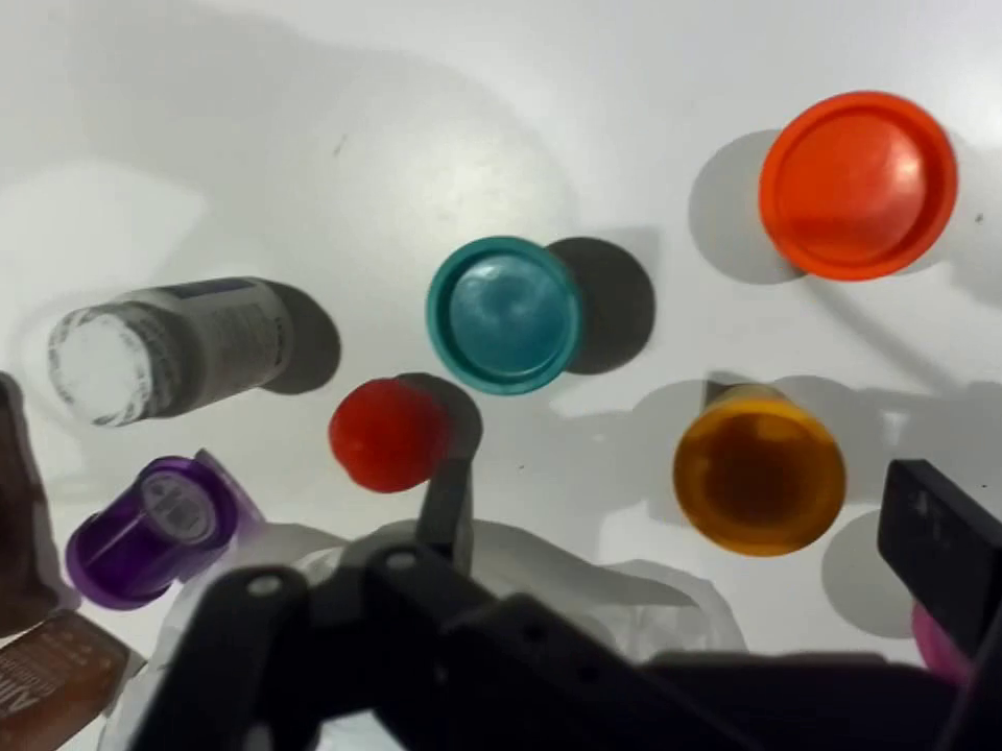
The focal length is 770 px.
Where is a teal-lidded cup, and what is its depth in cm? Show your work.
Position in the image: (506, 298)
Endpoints: (505, 237), (505, 394)
Size in the image = 394 − 237 = 157 px
Actual size ≈ 5.0 cm
Depth = focal length × actual size / size in the image = 770 × 5.0 / 157 = 24.5 cm
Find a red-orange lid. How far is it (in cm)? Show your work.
Position in the image: (859, 178)
Endpoints: (858, 92), (858, 280)
Size in the image = 280 − 92 = 188 px
Actual size ≈ 5.0 cm
Depth = focal length × actual size / size in the image = 770 × 5.0 / 188 = 20.5 cm
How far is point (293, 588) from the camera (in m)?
0.107
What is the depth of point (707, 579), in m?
0.303
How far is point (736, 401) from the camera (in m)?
0.233
